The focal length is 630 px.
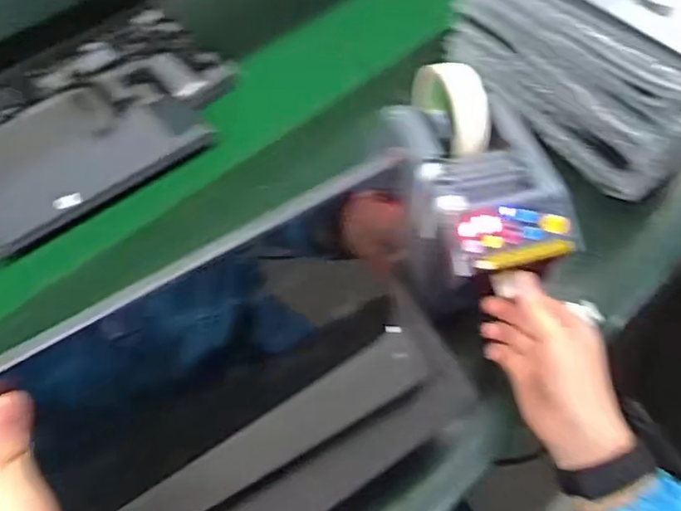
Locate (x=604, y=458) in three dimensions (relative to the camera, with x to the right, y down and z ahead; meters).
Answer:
(0.183, 0.141, 0.440)

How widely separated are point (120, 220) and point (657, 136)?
532 mm

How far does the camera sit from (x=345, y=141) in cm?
69.1

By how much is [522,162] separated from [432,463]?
0.865 feet

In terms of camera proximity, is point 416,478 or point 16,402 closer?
point 16,402

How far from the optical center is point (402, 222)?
55.1 centimetres

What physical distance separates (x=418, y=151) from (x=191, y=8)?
532 mm

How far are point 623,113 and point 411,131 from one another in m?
0.226

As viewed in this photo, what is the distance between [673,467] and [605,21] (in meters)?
0.378

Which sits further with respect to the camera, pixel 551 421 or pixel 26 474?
pixel 551 421

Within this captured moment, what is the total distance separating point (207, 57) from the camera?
74.1 centimetres

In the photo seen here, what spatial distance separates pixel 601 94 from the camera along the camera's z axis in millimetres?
616

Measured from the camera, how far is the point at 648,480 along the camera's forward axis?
431mm

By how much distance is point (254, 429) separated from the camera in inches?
16.76

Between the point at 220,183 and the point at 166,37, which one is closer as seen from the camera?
the point at 220,183

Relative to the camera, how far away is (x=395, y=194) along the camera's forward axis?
1.817 ft

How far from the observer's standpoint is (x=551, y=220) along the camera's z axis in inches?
20.24

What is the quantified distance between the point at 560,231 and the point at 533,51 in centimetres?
23.5

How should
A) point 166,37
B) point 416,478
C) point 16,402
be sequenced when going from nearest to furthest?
point 16,402
point 416,478
point 166,37

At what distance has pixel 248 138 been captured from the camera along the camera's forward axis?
0.798 metres

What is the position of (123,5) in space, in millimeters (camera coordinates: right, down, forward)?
(-288, -332, 838)

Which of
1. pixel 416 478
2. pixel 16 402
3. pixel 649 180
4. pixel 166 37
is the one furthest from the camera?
pixel 166 37

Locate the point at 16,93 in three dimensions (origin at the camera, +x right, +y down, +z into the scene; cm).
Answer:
(-38.6, -19.3, 75.3)
